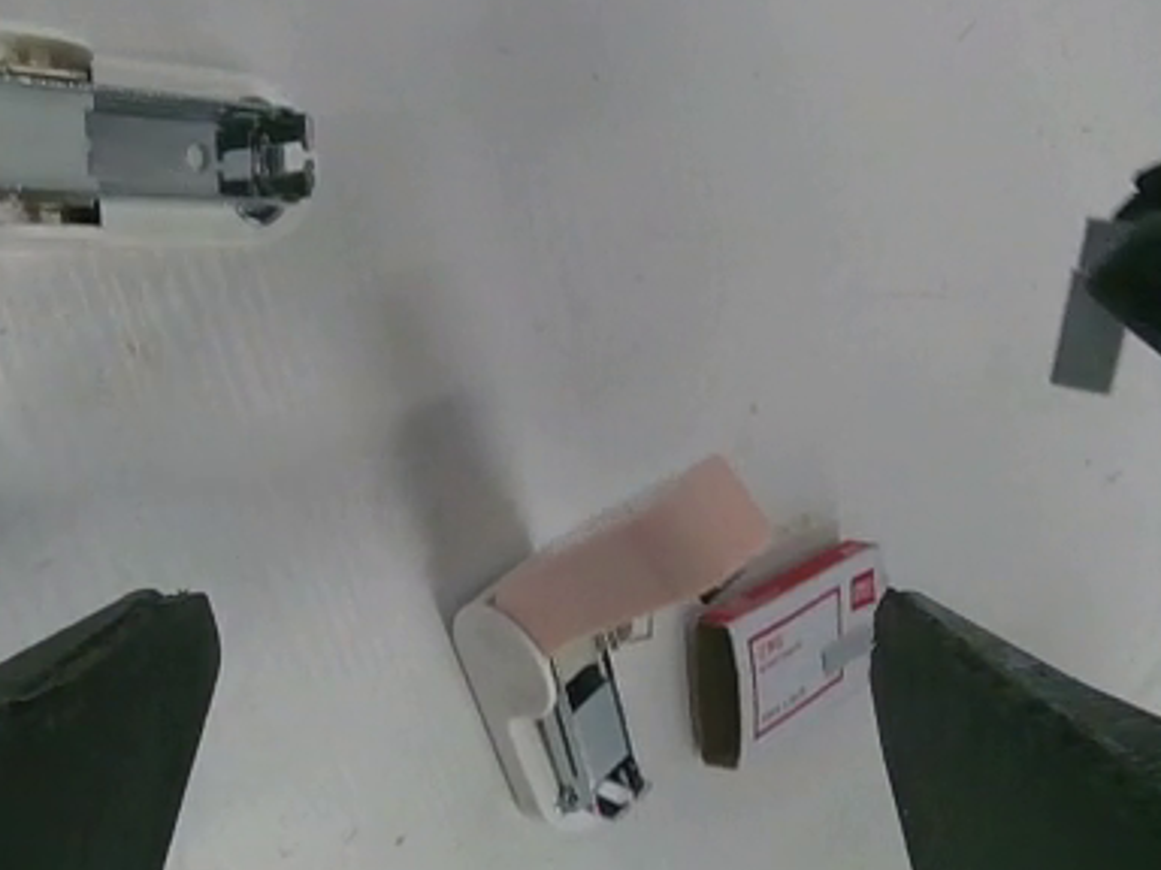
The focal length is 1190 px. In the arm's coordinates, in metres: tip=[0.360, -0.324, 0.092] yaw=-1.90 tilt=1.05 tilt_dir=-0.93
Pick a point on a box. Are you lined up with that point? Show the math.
Box: pixel (781, 647)
Going straight down, the gripper lands at: (236, 553)
Error right in the picture ~ 0.140 m
Error up in the picture ~ -0.036 m
Picture right, in the arm's axes = (cos(yaw), sin(yaw)) = (cos(-1.90), sin(-1.90)) = (-0.323, -0.946)
Picture up, in the arm's axes = (-sin(yaw), cos(yaw)) = (0.946, -0.323)
Move = error right * picture right + error up * picture up = 0.140 * (-0.323, -0.946) + (-0.036) * (0.946, -0.323) = (-0.079, -0.121) m
Goal = tip + move = (0.360, -0.324) + (-0.079, -0.121) = (0.281, -0.445) m
Length of the move = sqrt((-0.079)**2 + (-0.121)**2) = 0.145 m
Lined up (within 0.02 m)? 0.145 >= 0.02, so no
